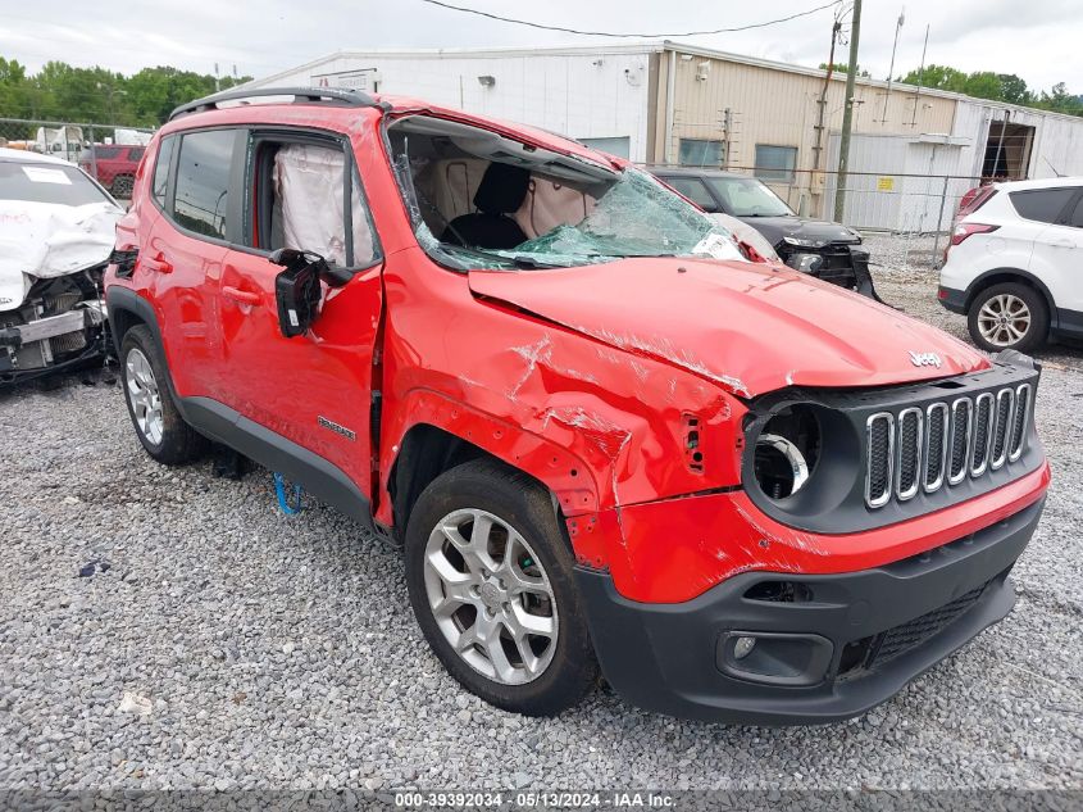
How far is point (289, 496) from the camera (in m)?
3.96
